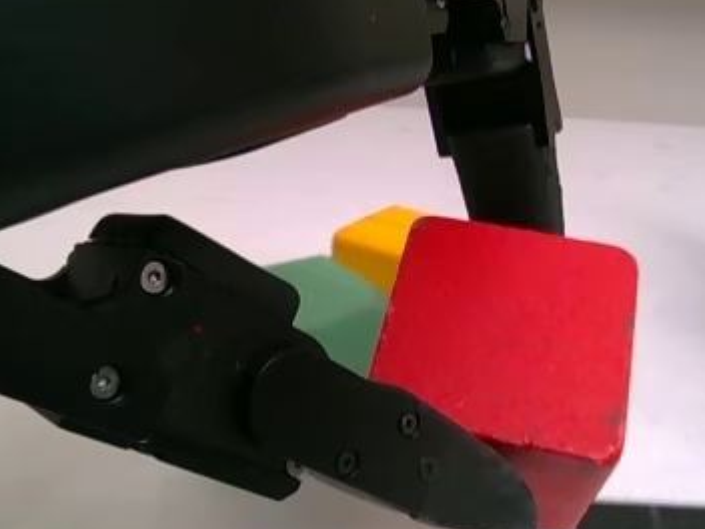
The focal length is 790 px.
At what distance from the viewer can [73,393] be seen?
85 mm

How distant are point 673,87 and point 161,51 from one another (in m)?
0.697

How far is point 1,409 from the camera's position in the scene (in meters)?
0.266

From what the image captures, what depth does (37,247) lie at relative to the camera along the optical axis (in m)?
0.393

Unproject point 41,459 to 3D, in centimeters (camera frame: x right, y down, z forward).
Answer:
(-9.7, 6.1, 24.5)

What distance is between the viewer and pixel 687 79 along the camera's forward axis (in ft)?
2.209

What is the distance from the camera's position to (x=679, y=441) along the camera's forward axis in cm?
26.6

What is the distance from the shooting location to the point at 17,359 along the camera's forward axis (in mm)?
81

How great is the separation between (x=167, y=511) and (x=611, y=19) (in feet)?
1.880

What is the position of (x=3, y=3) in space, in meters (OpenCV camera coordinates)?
(-0.023, -0.017, 0.052)

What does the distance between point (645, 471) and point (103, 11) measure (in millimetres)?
242

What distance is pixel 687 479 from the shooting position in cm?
24.9

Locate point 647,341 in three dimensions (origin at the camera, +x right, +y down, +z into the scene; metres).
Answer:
(0.124, 0.032, 0.328)

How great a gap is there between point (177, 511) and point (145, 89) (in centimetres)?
19.1

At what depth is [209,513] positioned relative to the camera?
0.744 ft

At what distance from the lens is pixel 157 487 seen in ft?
0.771

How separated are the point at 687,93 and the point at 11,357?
0.700m
